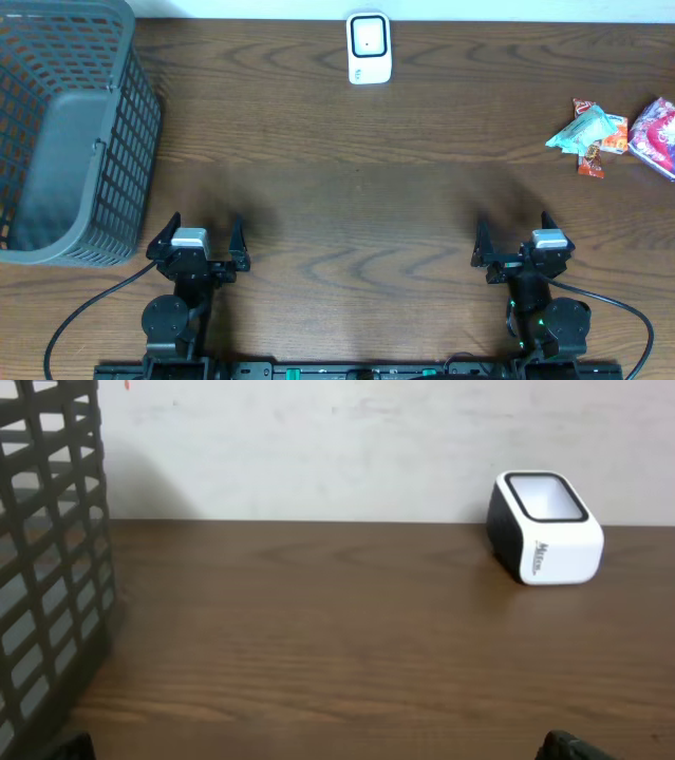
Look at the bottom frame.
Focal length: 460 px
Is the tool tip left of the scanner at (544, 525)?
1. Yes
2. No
1.
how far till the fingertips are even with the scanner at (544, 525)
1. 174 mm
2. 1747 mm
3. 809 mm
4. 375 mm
4.
